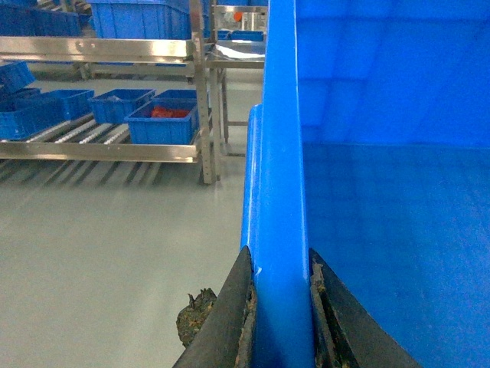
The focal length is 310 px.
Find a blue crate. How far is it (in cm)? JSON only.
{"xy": [147, 129], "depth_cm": 163.3}
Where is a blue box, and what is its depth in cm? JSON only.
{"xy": [147, 19], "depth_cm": 134.8}
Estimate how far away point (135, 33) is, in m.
1.374
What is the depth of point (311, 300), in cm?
8.2
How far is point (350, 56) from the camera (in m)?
0.225
